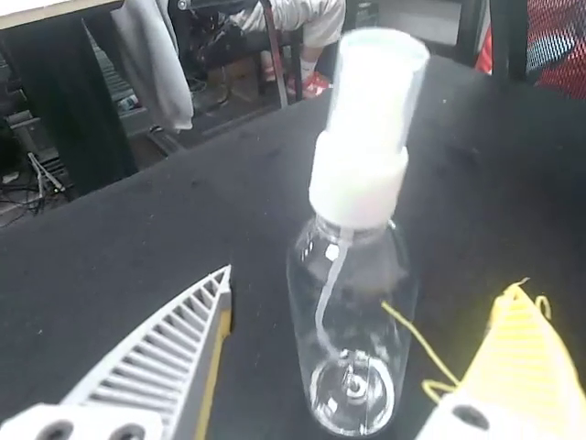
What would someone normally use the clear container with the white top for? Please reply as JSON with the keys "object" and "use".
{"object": "spray bottle", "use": "holding a liquid and spraying it out as a mist"}
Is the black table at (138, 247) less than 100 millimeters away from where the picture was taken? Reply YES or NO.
NO
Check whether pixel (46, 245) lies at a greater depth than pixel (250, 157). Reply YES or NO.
NO
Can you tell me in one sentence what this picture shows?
A clear, empty-looking spray bottle with a white top stands on a black table between two ribbed gripper fingers, one greyish white and one yellow, with a person's legs visible in the background.
